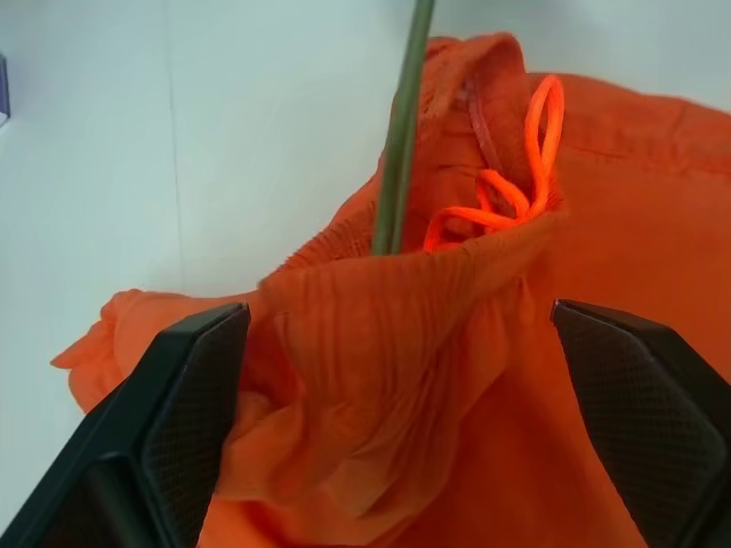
Prompt: i need the depth for the spot at pixel (x=490, y=158)
Response: 0.156 m

Prompt: In terms of depth, which comes first from the camera: the spot at pixel (x=209, y=257) or the spot at pixel (x=323, y=315)?
Response: the spot at pixel (x=323, y=315)

Prompt: How far off is the spot at pixel (x=310, y=405) from whoever took this picture?
Response: 0.086 m

Prompt: Estimate how far from the lens the spot at pixel (x=647, y=414) is.
Response: 0.070 m

Prompt: What's the depth of the spot at pixel (x=653, y=425) in this frame?
Response: 0.068 m

